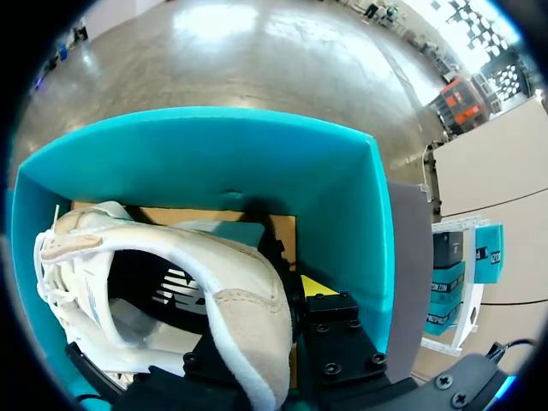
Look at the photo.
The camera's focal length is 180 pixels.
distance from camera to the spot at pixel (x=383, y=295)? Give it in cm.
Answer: 7 centimeters or so.
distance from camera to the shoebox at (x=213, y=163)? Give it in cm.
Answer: 10 centimeters or so.
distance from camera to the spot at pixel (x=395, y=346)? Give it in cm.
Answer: 23 centimeters or so.
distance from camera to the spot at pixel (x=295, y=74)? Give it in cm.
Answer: 132 centimeters or so.
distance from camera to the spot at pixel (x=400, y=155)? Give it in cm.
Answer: 148 centimeters or so.
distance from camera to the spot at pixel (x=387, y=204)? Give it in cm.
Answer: 8 centimeters or so.
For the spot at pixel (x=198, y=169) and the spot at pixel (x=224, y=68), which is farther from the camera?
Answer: That would be the spot at pixel (x=224, y=68).
